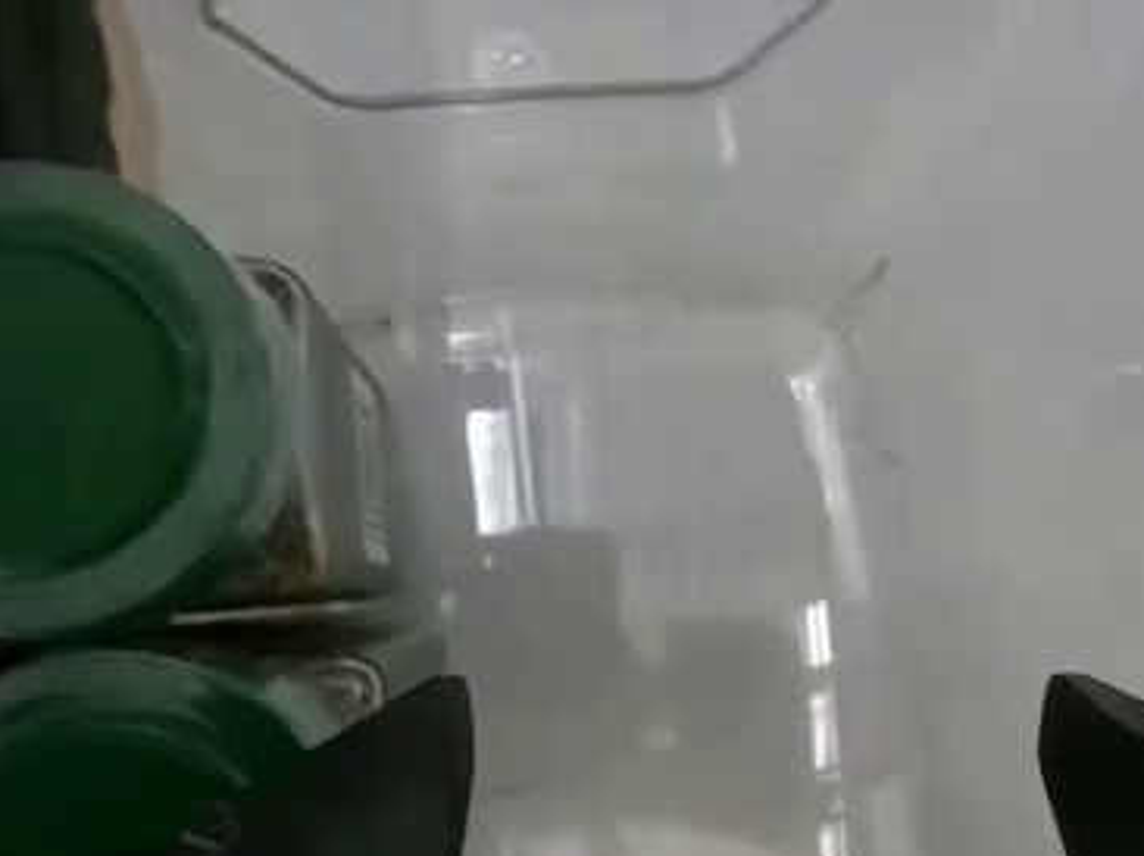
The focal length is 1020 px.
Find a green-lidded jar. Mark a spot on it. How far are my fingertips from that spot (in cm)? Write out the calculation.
Where the fingertips would meet: at (782, 734), depth ≈ 10.9 cm
Green-lidded jar: at (35, 357), depth ≈ 9.0 cm
Forward = object depth - fingertip depth = 9.0 - 10.9 = -1.9 cm
Right of the fingertips ≈ -6.9 cm
Down from the fingertips ≈ -3.7 cm
Distance = √(forward² + right² + down²) = √((-1.9)² + (-6.9)² + (-3.7)²) = 8.1 cm
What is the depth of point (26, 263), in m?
0.09
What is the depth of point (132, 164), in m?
0.20
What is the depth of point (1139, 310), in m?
0.24
